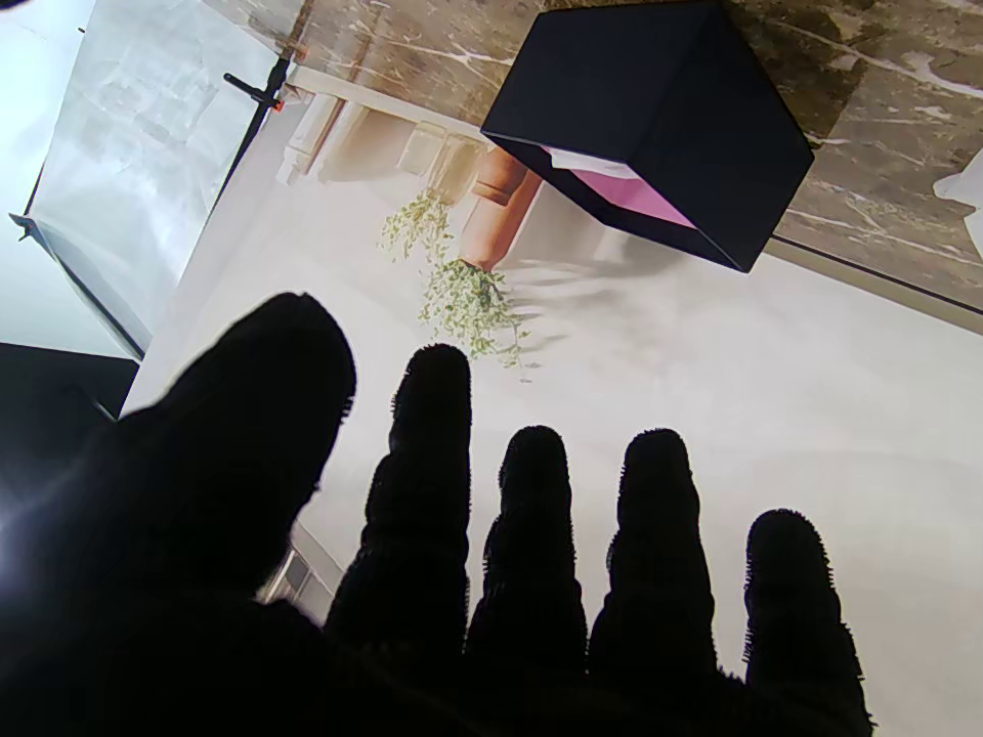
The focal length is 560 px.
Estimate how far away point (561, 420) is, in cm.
66.8
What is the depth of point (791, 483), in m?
0.530
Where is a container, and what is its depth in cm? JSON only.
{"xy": [654, 124], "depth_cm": 23.5}
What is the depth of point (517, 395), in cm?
70.3
